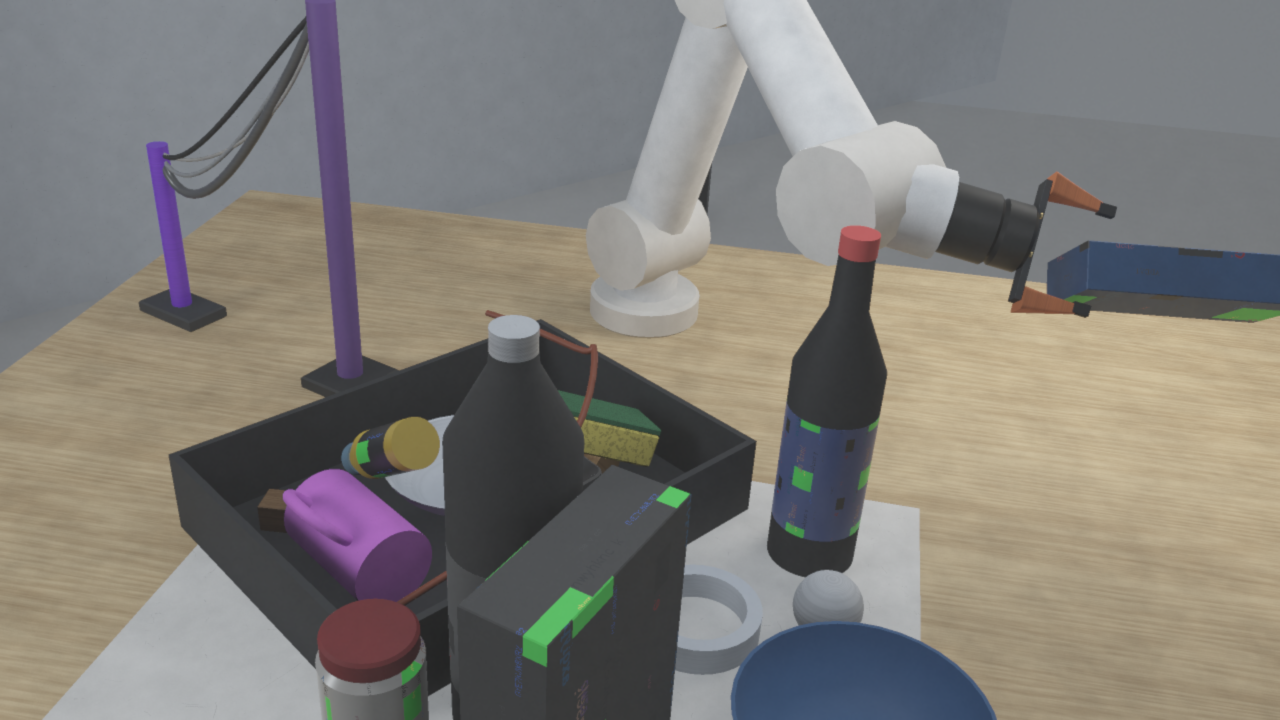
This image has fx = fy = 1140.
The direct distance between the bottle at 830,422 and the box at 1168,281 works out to 294 millimetres.
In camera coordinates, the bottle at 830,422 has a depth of 890 millimetres.
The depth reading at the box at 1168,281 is 906 millimetres.
